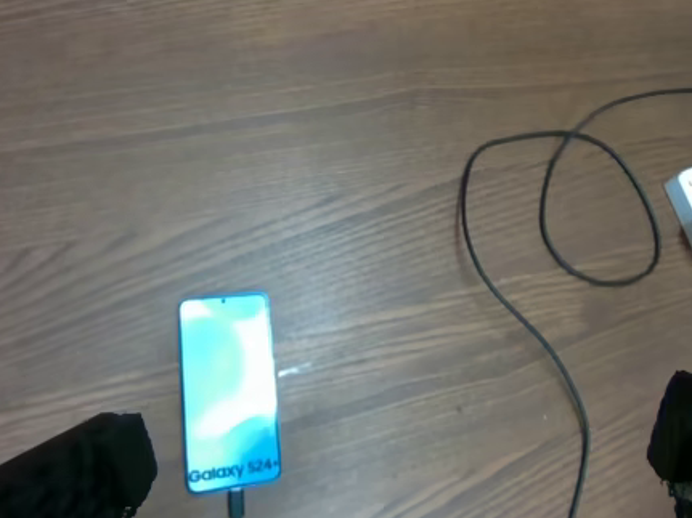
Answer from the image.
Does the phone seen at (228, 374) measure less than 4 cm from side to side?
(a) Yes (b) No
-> b
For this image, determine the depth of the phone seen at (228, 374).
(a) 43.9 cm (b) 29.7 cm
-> a
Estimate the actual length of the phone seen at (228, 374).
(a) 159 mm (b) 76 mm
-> a
